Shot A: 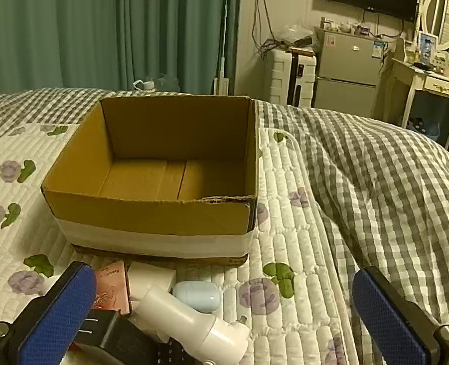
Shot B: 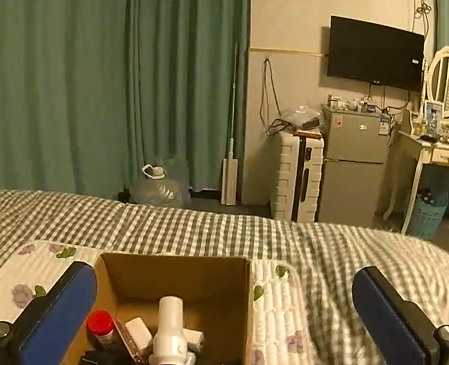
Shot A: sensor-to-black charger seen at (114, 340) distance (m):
0.209
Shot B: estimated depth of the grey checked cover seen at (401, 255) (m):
0.466
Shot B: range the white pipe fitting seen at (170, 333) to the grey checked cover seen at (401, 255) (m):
0.398
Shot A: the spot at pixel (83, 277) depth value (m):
0.095
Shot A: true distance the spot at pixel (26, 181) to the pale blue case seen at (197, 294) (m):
0.323
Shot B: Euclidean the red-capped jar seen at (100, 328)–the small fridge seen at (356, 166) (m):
1.758
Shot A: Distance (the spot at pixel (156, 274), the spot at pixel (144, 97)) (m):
0.227
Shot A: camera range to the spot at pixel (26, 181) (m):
0.407
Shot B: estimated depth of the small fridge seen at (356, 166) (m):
1.777
